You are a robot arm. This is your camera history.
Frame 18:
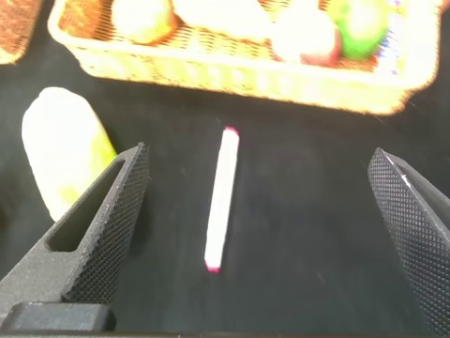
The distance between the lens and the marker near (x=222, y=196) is 33.5 centimetres.
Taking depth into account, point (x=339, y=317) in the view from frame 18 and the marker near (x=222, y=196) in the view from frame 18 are 17.0 centimetres apart.
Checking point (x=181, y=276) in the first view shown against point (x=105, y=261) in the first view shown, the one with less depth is point (x=105, y=261) in the first view shown.
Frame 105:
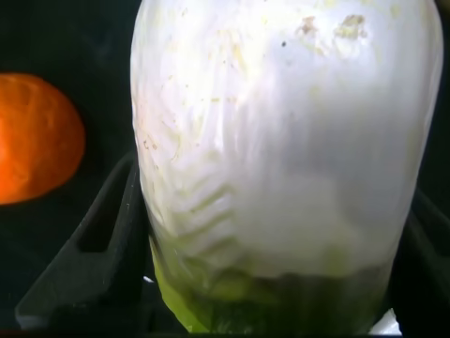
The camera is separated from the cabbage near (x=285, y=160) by 6.4 centimetres.
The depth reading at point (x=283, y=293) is 7.4 centimetres.
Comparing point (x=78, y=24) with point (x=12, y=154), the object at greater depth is point (x=78, y=24).
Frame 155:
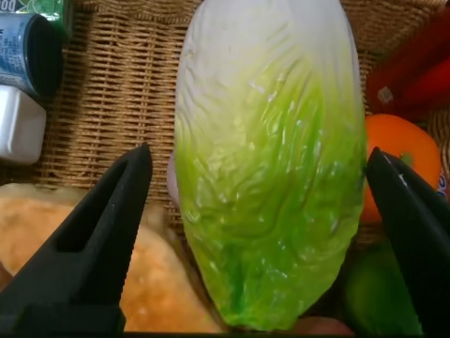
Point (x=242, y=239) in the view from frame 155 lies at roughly 10.8 centimetres from the camera.
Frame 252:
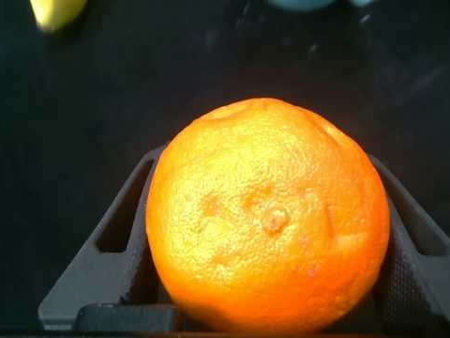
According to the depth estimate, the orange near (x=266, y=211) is 6.6 centimetres from the camera.
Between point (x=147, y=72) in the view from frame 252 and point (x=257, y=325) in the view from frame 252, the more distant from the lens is point (x=147, y=72) in the view from frame 252.
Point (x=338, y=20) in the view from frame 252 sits 18.1 centimetres from the camera.
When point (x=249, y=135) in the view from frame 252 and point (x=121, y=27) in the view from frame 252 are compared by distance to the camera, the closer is point (x=249, y=135) in the view from frame 252.
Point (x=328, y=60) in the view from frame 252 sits 17.3 centimetres from the camera.
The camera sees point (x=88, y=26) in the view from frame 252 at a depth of 20.5 centimetres.
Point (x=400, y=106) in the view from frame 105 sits 6.4 centimetres from the camera.
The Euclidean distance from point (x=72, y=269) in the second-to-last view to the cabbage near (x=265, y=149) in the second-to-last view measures 6.5 centimetres.
